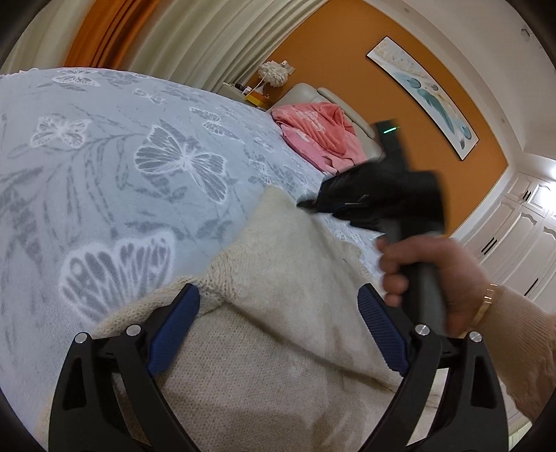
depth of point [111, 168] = 12.3 cm
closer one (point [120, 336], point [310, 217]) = point [120, 336]
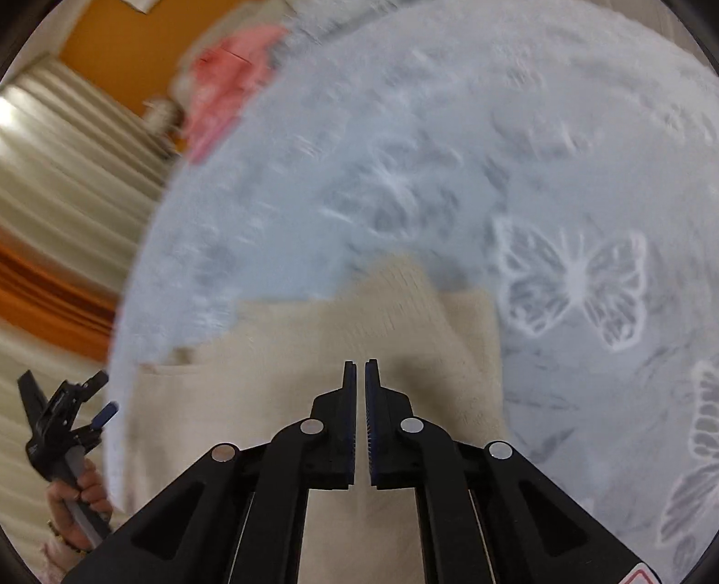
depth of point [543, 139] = 17.9 cm
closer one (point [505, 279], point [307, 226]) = point [505, 279]
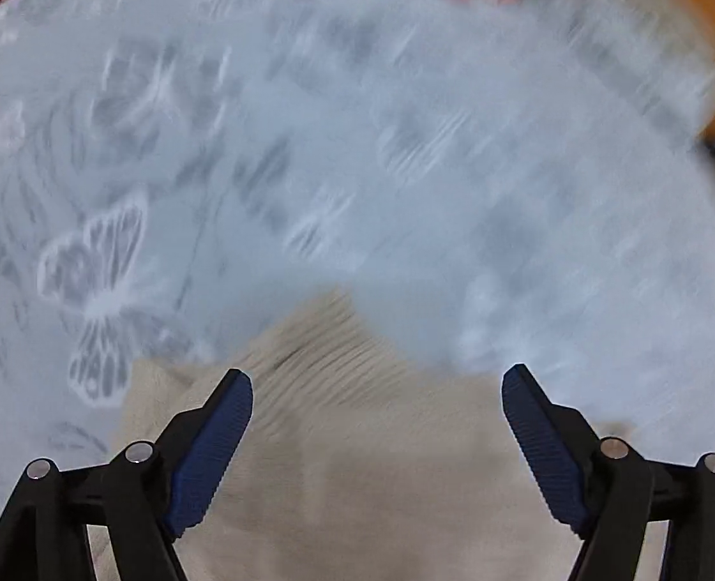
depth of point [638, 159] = 64.3 cm
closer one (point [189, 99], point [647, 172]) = point [189, 99]
